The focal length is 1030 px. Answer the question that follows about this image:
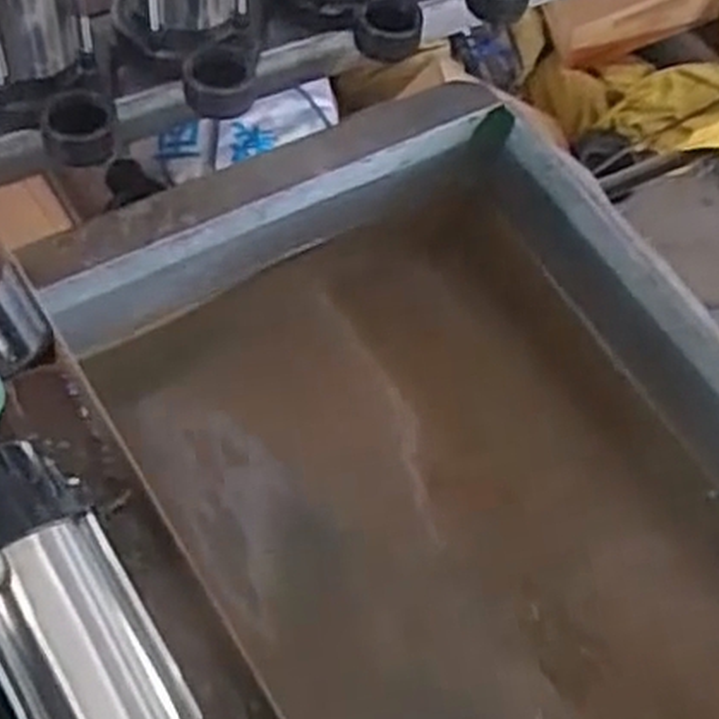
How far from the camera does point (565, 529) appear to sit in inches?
33.56

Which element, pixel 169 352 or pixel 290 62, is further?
pixel 169 352

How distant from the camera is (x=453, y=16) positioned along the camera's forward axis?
933 millimetres

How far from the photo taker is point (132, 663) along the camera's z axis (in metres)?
0.53

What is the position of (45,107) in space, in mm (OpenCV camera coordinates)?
(-233, -187, 754)

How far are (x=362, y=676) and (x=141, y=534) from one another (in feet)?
0.92

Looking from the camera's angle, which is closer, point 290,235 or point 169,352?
point 290,235

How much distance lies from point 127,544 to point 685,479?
1.487 ft

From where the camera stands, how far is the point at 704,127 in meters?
1.60

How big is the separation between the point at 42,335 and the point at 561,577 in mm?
451

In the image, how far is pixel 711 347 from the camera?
79.5 centimetres

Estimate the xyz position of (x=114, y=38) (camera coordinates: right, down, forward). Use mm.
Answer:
(-194, -254, 805)

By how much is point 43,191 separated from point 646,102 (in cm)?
97.6

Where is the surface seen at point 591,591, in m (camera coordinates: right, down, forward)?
(0.185, 0.185, 0.830)

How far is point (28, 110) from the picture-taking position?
75.9 centimetres

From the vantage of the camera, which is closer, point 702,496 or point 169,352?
point 702,496

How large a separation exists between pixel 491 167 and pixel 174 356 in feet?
1.11

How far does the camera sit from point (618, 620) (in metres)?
0.82

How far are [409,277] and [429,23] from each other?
232mm

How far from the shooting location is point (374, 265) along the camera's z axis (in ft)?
3.10

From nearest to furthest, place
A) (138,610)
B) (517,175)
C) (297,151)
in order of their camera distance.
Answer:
(138,610), (297,151), (517,175)

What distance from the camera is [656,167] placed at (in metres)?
1.66

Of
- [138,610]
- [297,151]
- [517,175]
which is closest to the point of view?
[138,610]
